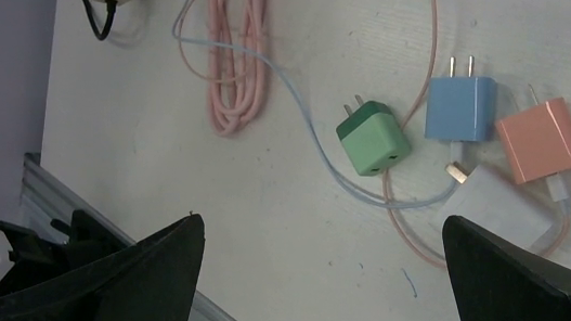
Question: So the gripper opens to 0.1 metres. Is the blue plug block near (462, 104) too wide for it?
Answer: no

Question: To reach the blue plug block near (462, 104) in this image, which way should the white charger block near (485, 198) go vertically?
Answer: up

